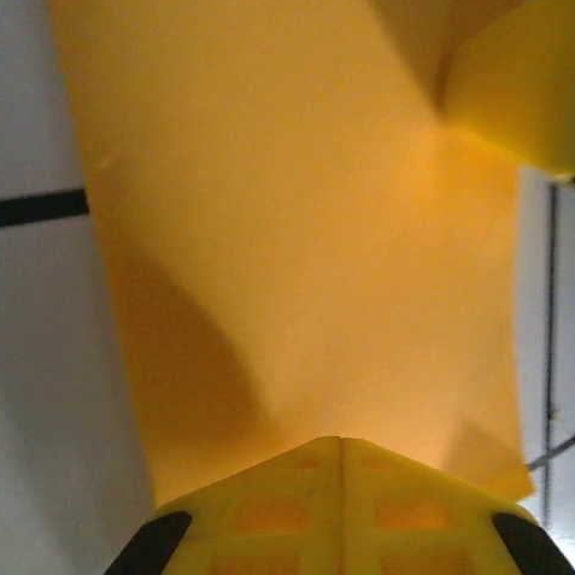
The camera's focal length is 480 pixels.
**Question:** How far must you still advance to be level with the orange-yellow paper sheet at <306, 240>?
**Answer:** Approx. 2.0 centimetres.

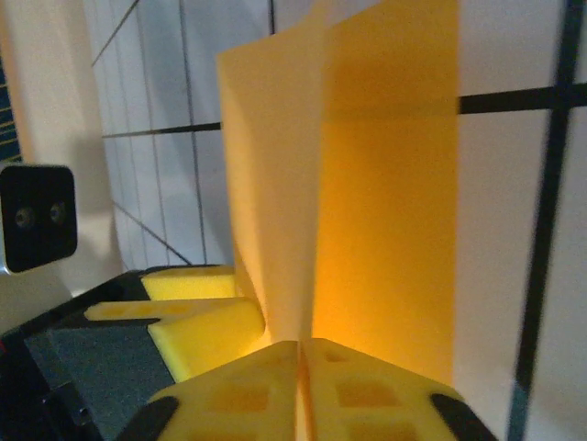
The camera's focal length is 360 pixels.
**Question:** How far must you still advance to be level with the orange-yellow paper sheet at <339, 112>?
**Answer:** Approx. 5.1 centimetres.

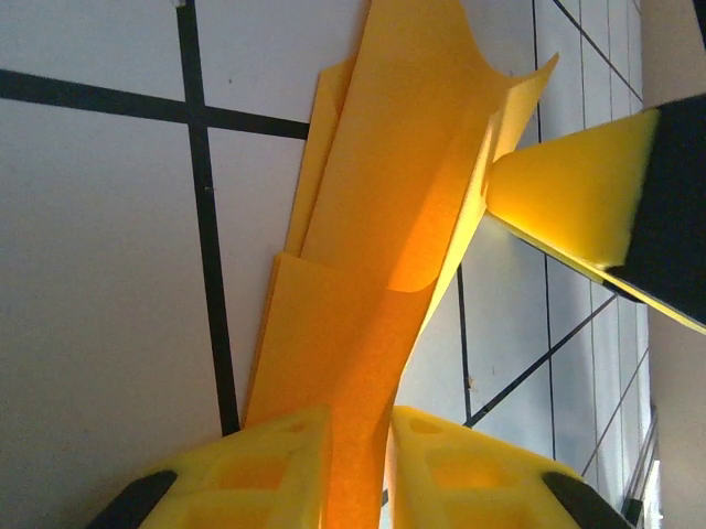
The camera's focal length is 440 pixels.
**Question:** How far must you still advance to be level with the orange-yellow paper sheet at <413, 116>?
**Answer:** Approx. 5.4 centimetres.

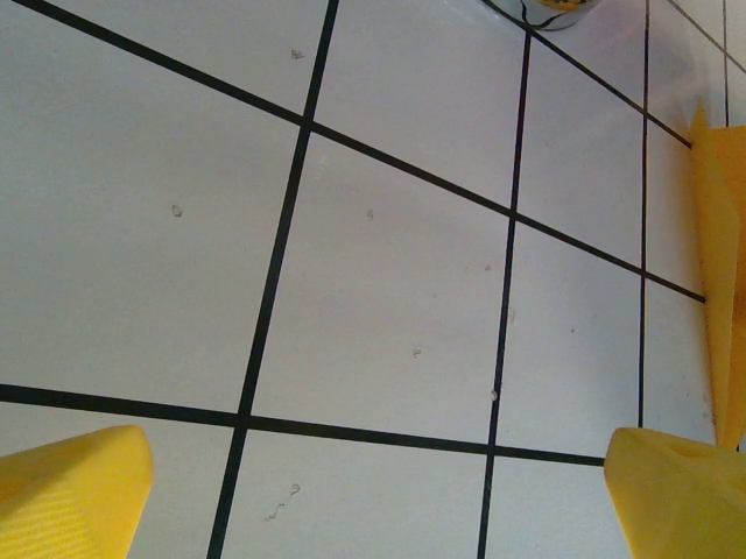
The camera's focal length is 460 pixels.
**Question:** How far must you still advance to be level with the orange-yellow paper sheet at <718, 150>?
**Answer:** Approx. 23.2 centimetres.

